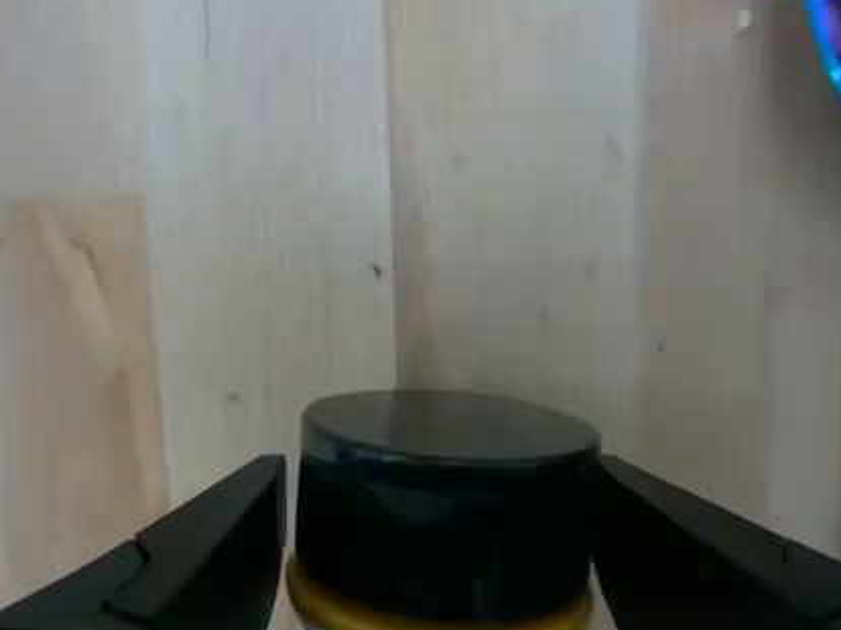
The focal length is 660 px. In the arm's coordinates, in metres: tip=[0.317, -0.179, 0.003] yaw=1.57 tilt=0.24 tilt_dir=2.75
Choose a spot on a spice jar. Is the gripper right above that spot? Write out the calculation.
Spice jar: pixel (439, 553)
Going straight down, the gripper lands at: (440, 480)
Offset right in the picture ~ -0.005 m
Offset up in the picture ~ -0.001 m
Picture right, in the arm's axes = (cos(yaw), sin(yaw)) = (cos(1.57), sin(1.57)) = (0.001, 1.000)
Picture up, in the arm's axes = (-sin(yaw), cos(yaw)) = (-1.000, 0.001)
Move = offset right * picture right + offset up * picture up = -0.005 * (0.001, 1.000) + (-0.001) * (-1.000, 0.001) = (0.001, -0.005) m
Target = tip + move = (0.317, -0.179) + (0.001, -0.005) = (0.318, -0.184) m
Length of the move = sqrt(0.001**2 + (-0.005)**2) = 0.005 m
Lined up (within 0.02 m)? 0.005 < 0.02, so yes
